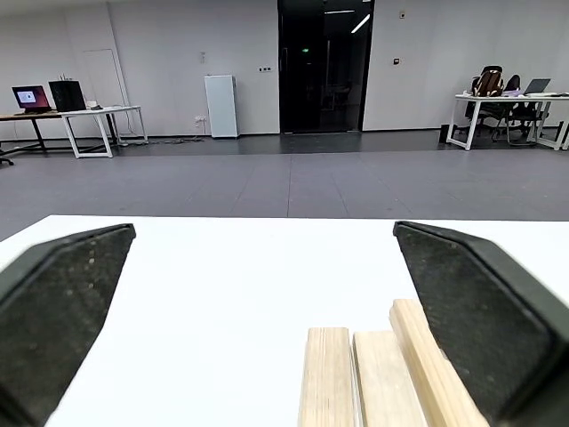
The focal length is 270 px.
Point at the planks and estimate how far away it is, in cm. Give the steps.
Pixel: (383, 377)
Edge pixels: (358, 384), (410, 376)
Size in the image = sqrt((410 - 358)^2 + (384 - 376)^2) = 53 px
Actual size: about 4.4 cm
Depth = focal length * actual size / size in the image = 270 * 4.4 / 53 = 22.4 cm
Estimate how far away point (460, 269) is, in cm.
6.6
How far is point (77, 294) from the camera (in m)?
0.070
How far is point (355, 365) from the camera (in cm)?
24.1
